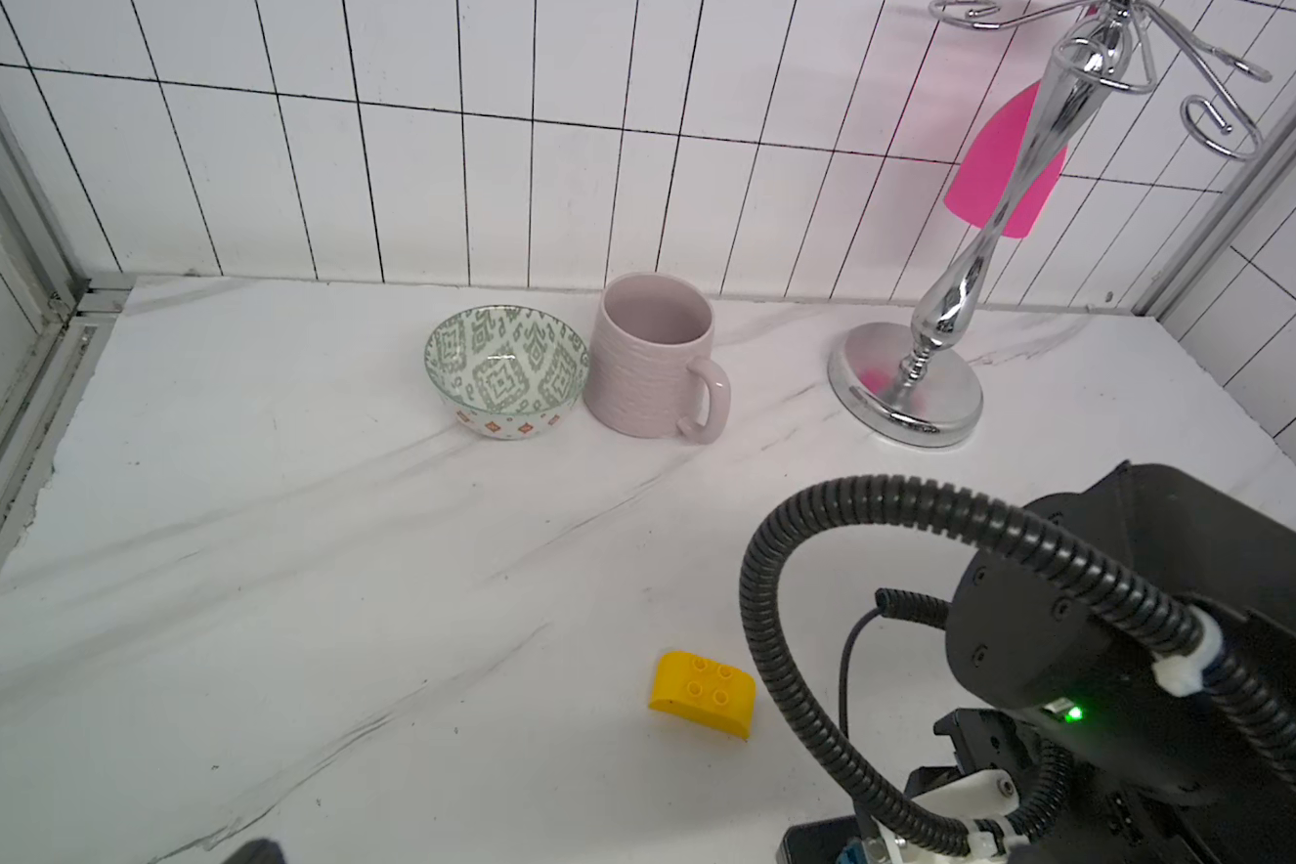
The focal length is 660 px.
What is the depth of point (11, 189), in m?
0.494
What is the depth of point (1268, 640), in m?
0.139
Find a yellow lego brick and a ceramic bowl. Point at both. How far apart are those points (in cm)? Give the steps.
Yellow lego brick: pixel (705, 689), depth ≈ 38.8 cm
Ceramic bowl: pixel (509, 364), depth ≈ 52.2 cm
Gap across the image ≈ 25.1 cm
Depth gap = 52.2 - 38.8 = 13.4 cm
Distance = sqrt(gap across the image^2 + depth gap^2) = sqrt(25.1^2 + 13.4^2) = 28.5 cm
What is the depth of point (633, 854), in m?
0.345
